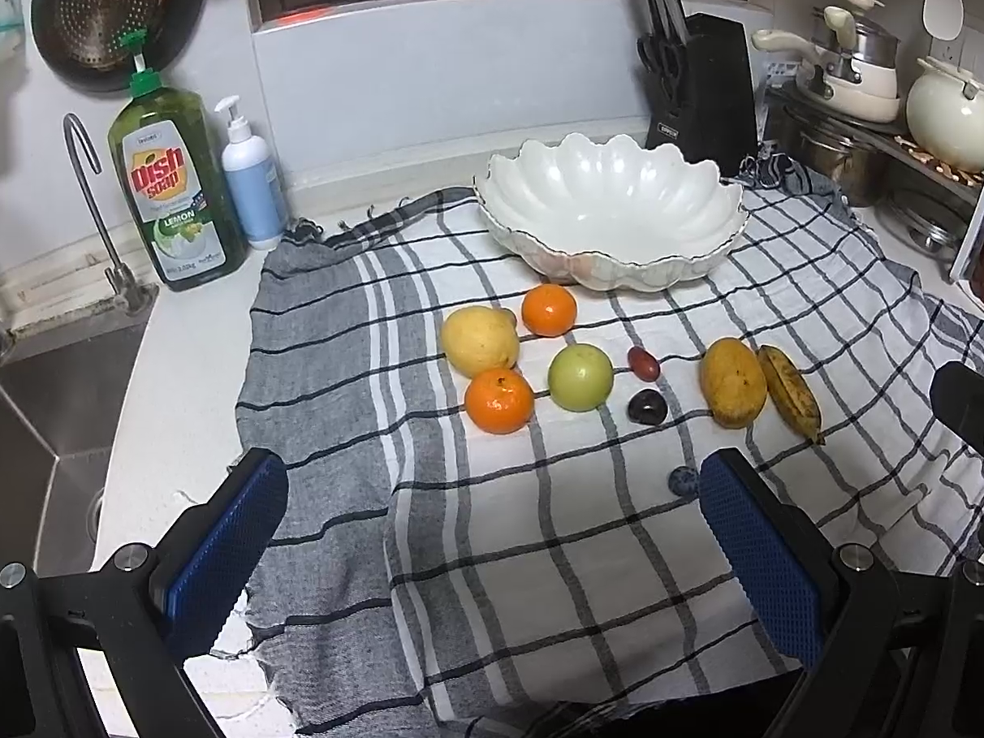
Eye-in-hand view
Based on the photo, is the green apple at (581,375) narrow enough to grip with fingers that open to 100 mm? Yes or no?
=> Yes.
Which way must the tiny tan fruit at (789,390) move to reach the checked cloth at (455,591), left or right?
=> Left.
To get to the green apple at (581,375) in this view, which way must the tiny tan fruit at (789,390) slide, left or right?
=> Left.
